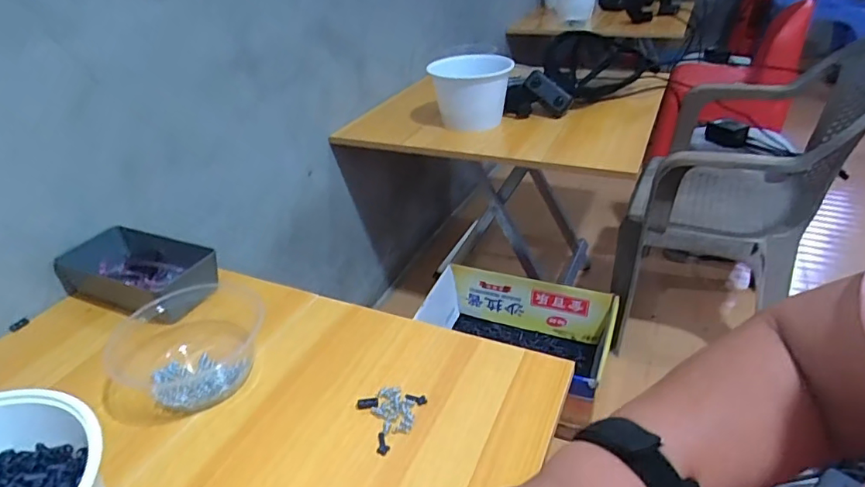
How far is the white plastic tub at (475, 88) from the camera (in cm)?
104.4
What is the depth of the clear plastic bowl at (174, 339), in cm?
52.5
